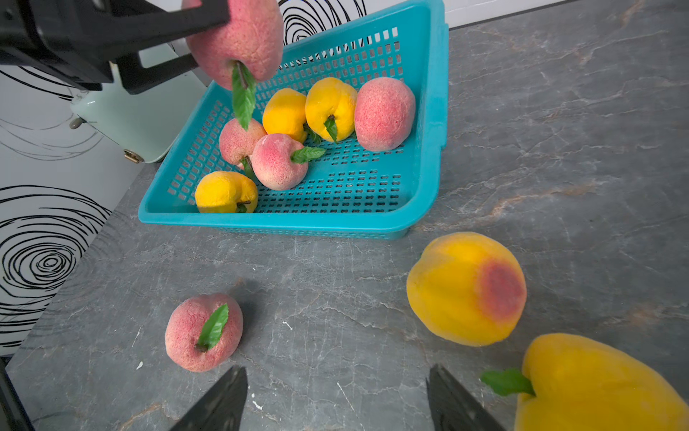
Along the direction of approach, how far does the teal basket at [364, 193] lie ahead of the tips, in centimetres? 21.7 cm forward.
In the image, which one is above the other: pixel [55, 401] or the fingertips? The fingertips appear above pixel [55, 401] in the image.
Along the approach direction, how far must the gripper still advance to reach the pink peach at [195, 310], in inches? 4.5 in along the approach axis.
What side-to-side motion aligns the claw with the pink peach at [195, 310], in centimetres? Roughly 14.6 cm to the left.
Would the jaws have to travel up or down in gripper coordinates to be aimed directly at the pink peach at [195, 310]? In the tool frame, the vertical direction toward the pink peach at [195, 310] is down.
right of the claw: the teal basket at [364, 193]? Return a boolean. true
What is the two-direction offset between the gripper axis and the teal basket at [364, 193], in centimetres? Go 3.1 cm to the right and 2.4 cm down.
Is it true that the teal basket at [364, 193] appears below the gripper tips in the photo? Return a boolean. False.
